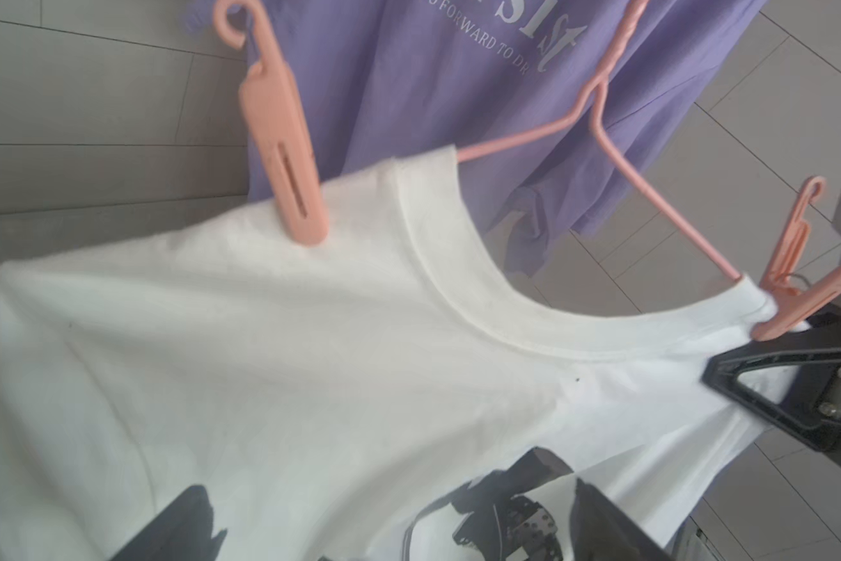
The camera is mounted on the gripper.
1. If the end effector should aim straight at the pink clothespin located at column 272, row 110, what in-plane move is needed in centimetres?
left: 3.6 / up: 6.6
2. From the tips of the fingers, how far forward along the approach axis is the pink clothespin located at column 272, row 110 in centimetres?
7.0
